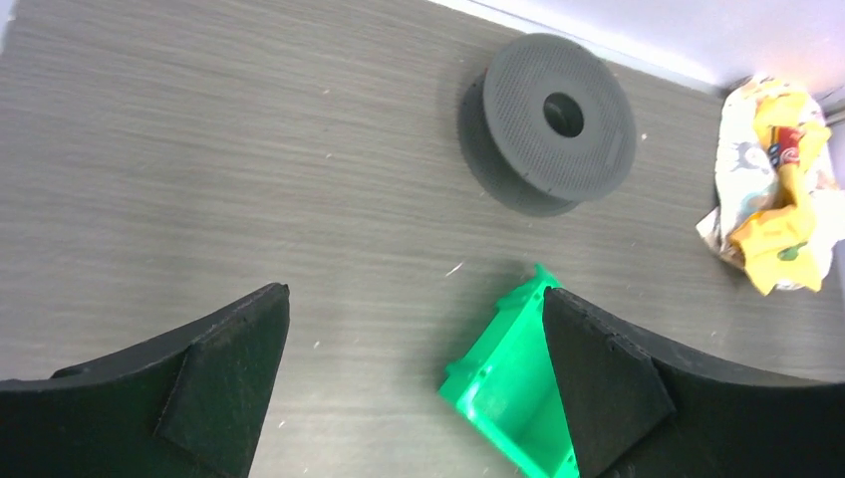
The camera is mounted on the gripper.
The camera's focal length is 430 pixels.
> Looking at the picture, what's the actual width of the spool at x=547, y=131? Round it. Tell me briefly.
Around 0.20 m across.
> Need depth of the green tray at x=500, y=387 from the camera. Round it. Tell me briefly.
I'd estimate 0.45 m.
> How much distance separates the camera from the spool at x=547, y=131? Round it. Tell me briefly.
It's 0.46 m away.
